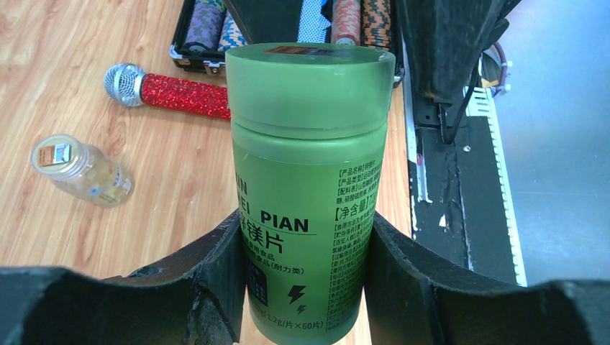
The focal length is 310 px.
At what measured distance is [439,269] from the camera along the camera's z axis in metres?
0.08

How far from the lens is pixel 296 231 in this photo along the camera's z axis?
3.57 inches

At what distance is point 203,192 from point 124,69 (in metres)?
0.17

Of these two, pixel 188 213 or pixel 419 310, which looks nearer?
pixel 419 310

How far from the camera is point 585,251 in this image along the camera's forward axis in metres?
0.37

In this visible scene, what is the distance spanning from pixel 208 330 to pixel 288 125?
2.17 inches

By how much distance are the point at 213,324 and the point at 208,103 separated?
0.33m

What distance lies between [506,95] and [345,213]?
1.516 feet

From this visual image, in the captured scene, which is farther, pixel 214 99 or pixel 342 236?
pixel 214 99

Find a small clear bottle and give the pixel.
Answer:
(83, 172)

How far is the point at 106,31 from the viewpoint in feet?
1.43

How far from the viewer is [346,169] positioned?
0.08 metres

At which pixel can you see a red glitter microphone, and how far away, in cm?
(173, 93), 36.6 cm

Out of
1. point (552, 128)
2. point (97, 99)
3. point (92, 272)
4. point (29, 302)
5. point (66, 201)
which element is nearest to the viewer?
point (29, 302)

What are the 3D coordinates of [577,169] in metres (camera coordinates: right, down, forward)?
(0.356, -0.008, 0.410)

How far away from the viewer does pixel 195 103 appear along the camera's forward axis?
0.37 metres

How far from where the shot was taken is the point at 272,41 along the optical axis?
116 millimetres

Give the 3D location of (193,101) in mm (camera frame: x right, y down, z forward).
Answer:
(-139, -88, 368)

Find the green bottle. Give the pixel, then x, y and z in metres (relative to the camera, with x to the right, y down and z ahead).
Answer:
(306,157), at (-0.001, -0.004, 0.079)

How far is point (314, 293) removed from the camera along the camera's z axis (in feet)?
0.34
